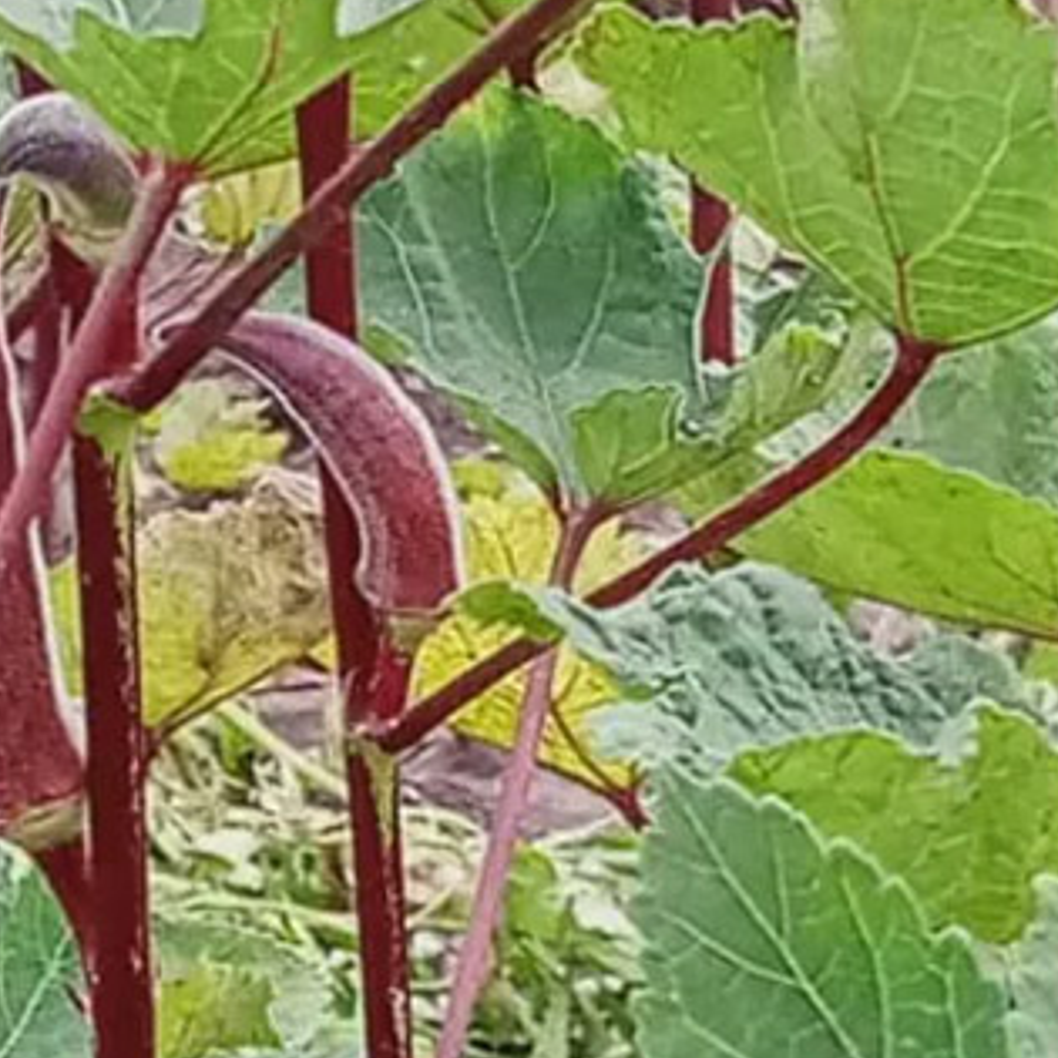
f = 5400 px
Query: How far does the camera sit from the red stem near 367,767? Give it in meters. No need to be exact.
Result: 1.05 m.
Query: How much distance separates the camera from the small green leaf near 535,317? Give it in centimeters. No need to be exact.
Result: 111 cm.
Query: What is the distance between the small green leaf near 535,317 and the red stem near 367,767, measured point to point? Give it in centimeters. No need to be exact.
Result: 11 cm.
